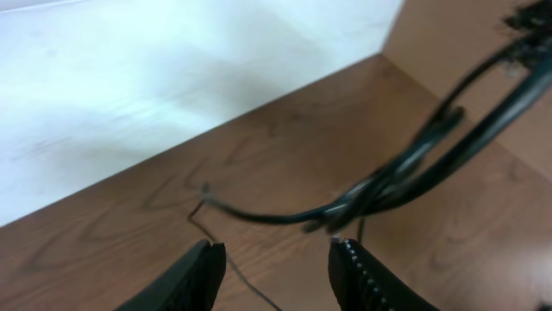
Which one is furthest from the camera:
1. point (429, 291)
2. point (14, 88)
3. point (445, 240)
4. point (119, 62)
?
point (445, 240)

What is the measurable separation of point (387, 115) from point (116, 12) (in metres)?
0.70

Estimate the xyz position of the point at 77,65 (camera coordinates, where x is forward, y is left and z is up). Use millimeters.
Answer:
(392, 284, 128)

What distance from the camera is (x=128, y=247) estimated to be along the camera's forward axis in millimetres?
516

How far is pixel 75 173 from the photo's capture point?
524 mm

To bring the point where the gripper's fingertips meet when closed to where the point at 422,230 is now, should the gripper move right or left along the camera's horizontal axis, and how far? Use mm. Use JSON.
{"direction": "right", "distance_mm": 324}

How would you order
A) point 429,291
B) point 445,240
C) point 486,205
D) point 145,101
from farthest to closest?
point 486,205
point 445,240
point 429,291
point 145,101

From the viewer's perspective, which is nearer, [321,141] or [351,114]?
[321,141]

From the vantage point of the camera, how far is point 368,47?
3.008 ft

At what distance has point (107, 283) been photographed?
0.48m

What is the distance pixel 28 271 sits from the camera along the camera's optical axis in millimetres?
472

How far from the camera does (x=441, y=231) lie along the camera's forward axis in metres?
0.63

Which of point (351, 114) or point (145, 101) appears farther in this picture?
point (351, 114)

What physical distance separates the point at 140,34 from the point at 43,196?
1.177 ft

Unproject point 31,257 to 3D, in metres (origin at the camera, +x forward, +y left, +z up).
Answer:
(0.484, 0.431, -0.176)

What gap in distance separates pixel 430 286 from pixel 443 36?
26.49 inches

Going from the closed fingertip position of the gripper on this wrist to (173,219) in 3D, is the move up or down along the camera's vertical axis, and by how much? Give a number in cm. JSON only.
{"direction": "down", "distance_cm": 9.4}

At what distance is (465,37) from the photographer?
0.76m

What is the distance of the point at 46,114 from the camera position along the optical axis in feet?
1.35

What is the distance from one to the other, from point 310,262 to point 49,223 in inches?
19.70

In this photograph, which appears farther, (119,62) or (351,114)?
(351,114)

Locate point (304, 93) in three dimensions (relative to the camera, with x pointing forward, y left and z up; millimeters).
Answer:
(819, -76, 181)

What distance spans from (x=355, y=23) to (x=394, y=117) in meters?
0.29

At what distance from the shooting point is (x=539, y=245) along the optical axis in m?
0.64

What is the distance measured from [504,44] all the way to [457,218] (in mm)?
454

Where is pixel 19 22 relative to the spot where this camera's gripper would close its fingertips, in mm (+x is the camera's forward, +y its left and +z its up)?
(227, 299, 187)

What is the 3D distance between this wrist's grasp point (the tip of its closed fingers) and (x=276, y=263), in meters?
0.48
